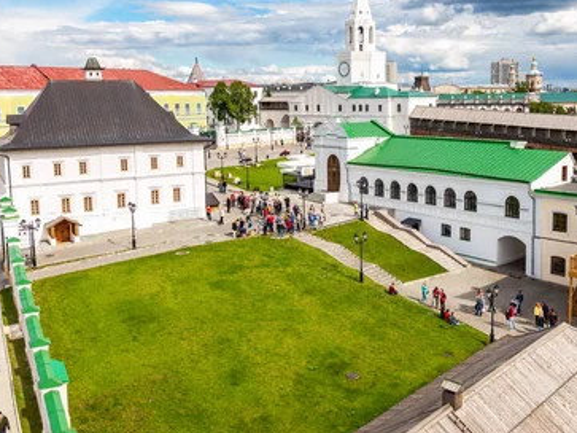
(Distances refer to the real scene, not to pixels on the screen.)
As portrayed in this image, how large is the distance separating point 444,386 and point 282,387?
11780 millimetres

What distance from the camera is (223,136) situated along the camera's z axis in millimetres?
80452

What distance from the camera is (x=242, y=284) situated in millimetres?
32283

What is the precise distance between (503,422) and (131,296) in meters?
20.1

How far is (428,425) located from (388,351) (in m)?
14.9

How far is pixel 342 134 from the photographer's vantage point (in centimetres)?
5026

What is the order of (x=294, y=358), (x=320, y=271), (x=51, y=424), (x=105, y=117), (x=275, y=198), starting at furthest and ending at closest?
(x=275, y=198), (x=105, y=117), (x=320, y=271), (x=294, y=358), (x=51, y=424)

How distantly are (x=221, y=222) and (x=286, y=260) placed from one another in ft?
25.9

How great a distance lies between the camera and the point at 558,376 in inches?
596

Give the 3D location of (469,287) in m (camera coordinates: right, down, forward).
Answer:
(10.11, 3.95, 36.98)

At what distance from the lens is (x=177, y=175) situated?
4235 cm

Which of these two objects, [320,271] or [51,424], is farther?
[320,271]

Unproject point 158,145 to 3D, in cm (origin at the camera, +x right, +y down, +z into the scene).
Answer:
(-778, -428, 4119)

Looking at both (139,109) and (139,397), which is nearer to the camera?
(139,397)

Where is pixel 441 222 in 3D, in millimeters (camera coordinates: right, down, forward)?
(10131, 379, 44003)

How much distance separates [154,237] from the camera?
38.8m

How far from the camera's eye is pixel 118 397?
2314 centimetres

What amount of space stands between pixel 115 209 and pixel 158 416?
2061 cm

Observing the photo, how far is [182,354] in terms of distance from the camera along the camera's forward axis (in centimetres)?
2605

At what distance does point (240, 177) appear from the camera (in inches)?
2433

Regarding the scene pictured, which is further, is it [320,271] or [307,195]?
[307,195]

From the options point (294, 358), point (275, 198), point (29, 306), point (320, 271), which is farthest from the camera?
point (275, 198)

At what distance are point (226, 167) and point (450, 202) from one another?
94.5 ft
